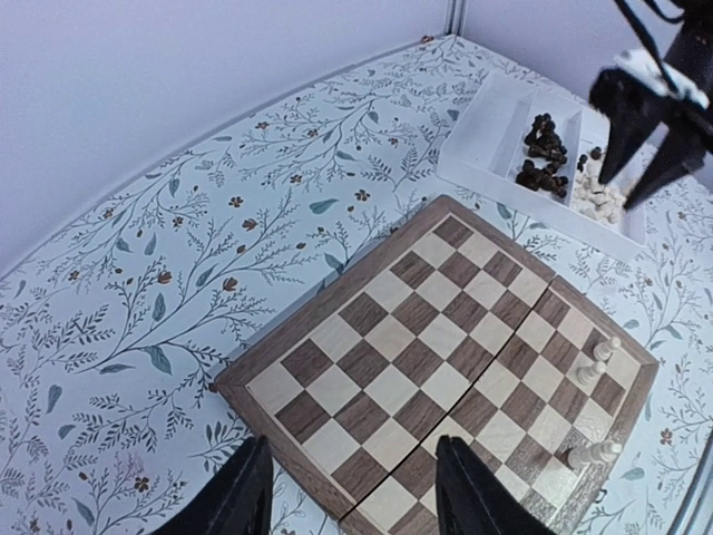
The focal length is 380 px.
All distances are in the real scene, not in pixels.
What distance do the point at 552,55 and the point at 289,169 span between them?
22.92 inches

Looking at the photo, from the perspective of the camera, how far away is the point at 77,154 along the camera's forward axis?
37.9cm

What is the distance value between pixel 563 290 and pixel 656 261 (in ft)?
0.621

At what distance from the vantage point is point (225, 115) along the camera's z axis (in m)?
0.512

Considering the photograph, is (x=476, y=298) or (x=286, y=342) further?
(x=476, y=298)

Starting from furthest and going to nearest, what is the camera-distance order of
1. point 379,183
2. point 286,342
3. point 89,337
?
point 379,183 → point 89,337 → point 286,342

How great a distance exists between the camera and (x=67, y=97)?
0.326 m

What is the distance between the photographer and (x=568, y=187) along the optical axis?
0.413 meters

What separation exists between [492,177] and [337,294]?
216 millimetres

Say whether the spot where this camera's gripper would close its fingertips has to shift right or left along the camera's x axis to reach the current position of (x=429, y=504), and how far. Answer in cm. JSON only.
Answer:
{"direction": "right", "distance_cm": 5.2}

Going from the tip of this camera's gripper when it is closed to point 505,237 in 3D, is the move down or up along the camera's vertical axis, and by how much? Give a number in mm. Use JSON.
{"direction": "up", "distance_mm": 75}

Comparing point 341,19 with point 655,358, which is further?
point 341,19

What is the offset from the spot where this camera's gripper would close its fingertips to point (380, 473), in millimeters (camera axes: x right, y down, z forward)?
(19, 95, 143)

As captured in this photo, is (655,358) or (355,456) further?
(655,358)

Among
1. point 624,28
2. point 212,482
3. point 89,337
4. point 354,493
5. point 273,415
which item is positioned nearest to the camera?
point 212,482

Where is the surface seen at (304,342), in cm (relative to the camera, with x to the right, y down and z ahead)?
(-3.8, 6.4, 29.4)

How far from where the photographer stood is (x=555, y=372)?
0.900ft

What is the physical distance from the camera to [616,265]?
36.5 centimetres

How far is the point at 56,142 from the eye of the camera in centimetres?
34.6

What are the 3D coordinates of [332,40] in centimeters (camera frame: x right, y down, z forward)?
(-3.4, -36.7, 55.9)

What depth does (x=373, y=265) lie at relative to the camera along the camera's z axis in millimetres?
334

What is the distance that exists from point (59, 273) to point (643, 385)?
0.622m

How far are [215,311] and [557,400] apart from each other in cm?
30.7

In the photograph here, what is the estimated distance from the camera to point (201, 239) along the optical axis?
38.1 cm

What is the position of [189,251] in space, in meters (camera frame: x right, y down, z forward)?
(-0.170, -0.011, 0.372)

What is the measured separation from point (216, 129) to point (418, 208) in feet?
1.013

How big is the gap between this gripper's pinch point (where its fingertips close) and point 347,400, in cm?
18.1
